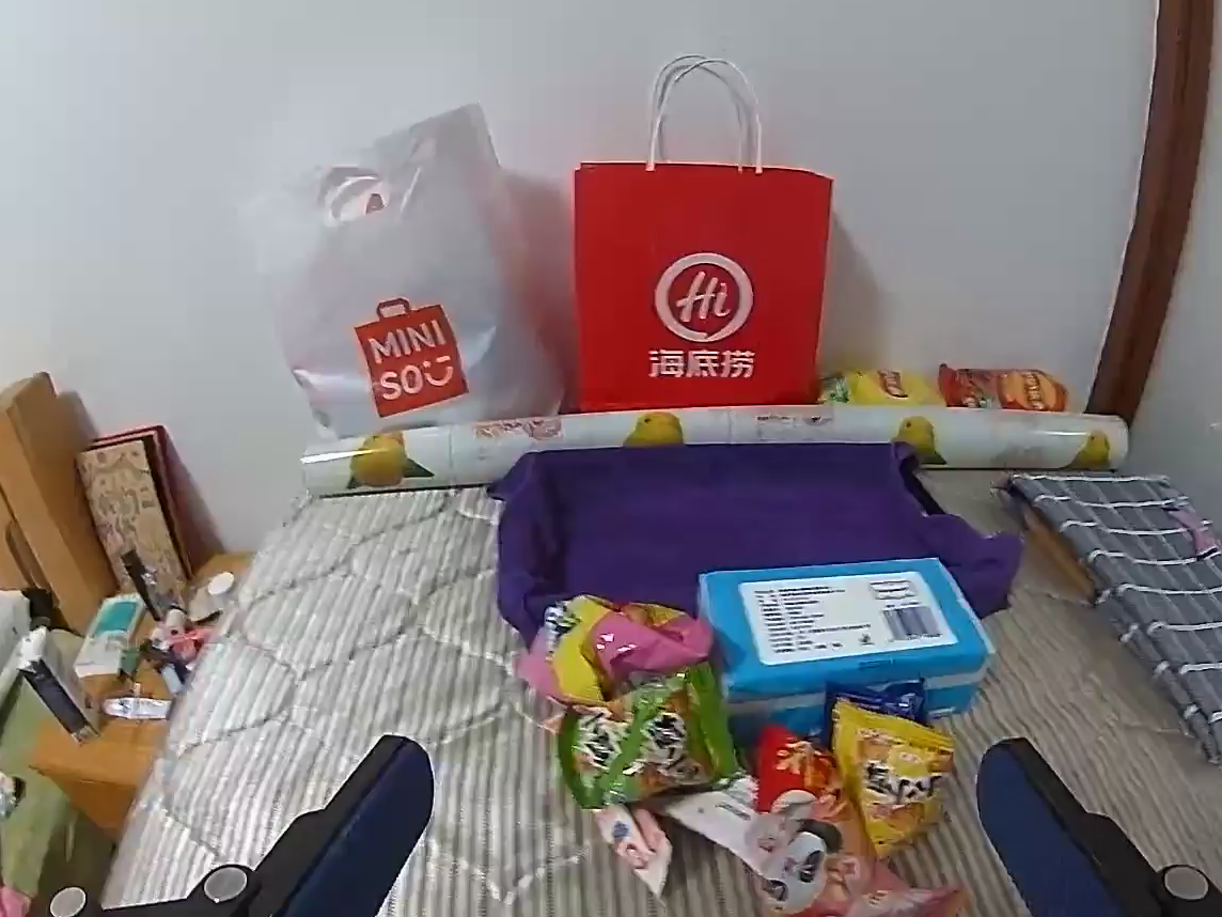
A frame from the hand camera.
Between the green packet near (660, 736) and the red paper bag near (695, 264), which is nearer the lens? Answer in a sentence.
In the depth comparison of the red paper bag near (695, 264) and the green packet near (660, 736), the closer one is the green packet.
How wide should I open the fingers to get around the green packet near (660, 736)? Answer in a sentence.
To grasp the green packet near (660, 736), the gripper must open about 0.05 metres.
From the camera, how far is the purple cloth near (619, 524)? Answer in a sentence.
The camera is separated from the purple cloth near (619, 524) by 0.52 metres.
